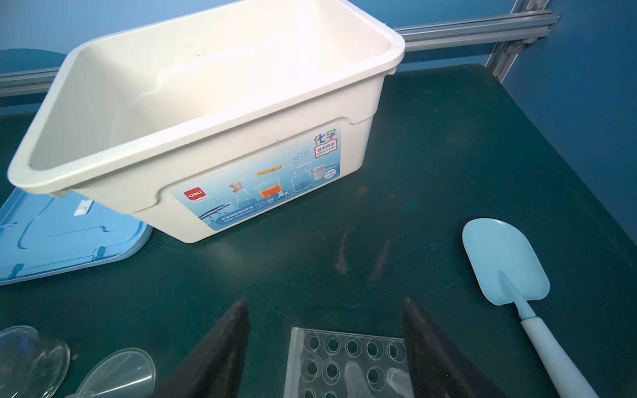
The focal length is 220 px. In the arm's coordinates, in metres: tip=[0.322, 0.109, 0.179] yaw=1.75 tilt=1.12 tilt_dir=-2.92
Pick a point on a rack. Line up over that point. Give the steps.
Rack: pixel (347, 358)
Spot straight below the gripper: (333, 340)
Offset right in the image ≈ 0.014 m
Offset up in the image ≈ -0.015 m
Image right, in the arm's axes = (cos(yaw), sin(yaw)) = (cos(1.75), sin(1.75)) = (-0.178, 0.984)
Image up, in the arm's axes = (-sin(yaw), cos(yaw)) = (-0.984, -0.178)
Move = offset right × image right + offset up × image up = 0.014 × (-0.178, 0.984) + (-0.015) × (-0.984, -0.178) = (0.012, 0.016) m
New position = tip + move = (0.322, 0.109) + (0.012, 0.016) = (0.334, 0.125) m
Length of the move = √(0.012² + 0.016²) = 0.02000 m
Lined up before moving (within 0.02 m)? 0.02000 ≥ 0.02, so no
